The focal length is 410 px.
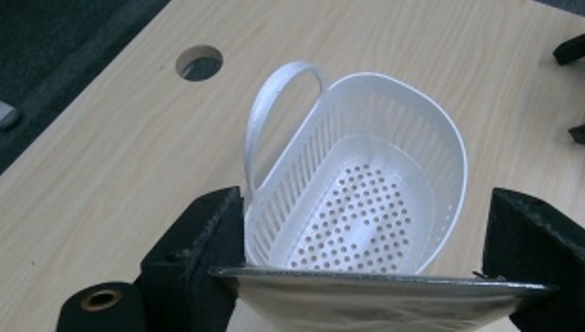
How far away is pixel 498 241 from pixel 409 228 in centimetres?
24.7

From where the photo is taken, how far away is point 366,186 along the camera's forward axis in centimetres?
35.3

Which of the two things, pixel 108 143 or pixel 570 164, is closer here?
pixel 570 164

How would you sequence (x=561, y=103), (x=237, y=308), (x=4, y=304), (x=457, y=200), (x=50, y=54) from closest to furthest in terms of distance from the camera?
(x=457, y=200) < (x=237, y=308) < (x=4, y=304) < (x=561, y=103) < (x=50, y=54)

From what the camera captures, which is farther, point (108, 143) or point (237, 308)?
point (108, 143)

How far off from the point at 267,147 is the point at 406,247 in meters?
0.156

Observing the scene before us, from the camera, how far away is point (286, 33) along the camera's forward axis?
45.3cm

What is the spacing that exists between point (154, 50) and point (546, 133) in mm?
405

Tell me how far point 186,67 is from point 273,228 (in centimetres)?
24.4

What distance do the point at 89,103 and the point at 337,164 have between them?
0.845ft

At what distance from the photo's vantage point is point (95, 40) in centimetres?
139.5

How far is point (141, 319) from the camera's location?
0.207 ft

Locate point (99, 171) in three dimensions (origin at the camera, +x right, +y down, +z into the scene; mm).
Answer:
(-175, 6, 391)

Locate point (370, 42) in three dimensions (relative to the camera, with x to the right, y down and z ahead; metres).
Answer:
(0.083, -0.130, 0.438)

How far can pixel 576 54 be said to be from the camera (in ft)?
1.271

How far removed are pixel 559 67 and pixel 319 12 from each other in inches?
10.27

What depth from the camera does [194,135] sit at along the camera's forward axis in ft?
1.314

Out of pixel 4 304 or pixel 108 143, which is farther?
pixel 108 143

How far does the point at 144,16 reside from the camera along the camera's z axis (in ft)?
4.700

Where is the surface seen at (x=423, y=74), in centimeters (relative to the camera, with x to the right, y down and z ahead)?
(13.3, -9.2, 41.3)

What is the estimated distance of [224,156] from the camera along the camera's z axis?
38.6cm

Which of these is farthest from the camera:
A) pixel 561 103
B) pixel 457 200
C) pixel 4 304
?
pixel 561 103

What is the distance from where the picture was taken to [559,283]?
0.069m
